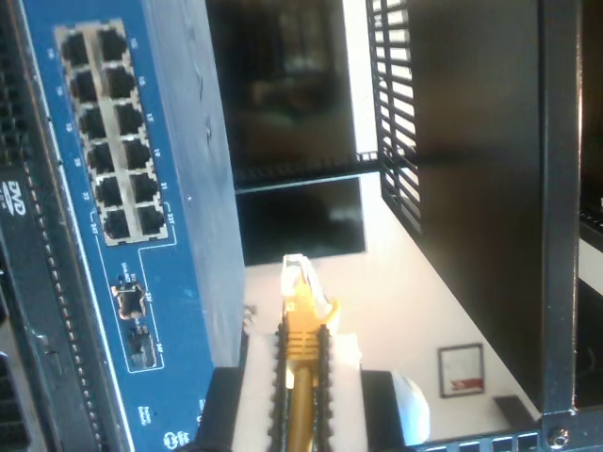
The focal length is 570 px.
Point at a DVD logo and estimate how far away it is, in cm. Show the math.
Location: (11, 190)
Edge pixels: (9, 182), (17, 214)
Apparent span = √((17 − 9)² + (214 − 182)²) = 33 px
Physical span ≈ 1.3 cm
Depth = focal length × physical span / apparent span = 570 × 1.3 / 33 = 22.5 cm
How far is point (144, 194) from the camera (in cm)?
24.0
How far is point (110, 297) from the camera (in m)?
0.253
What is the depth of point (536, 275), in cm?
25.8
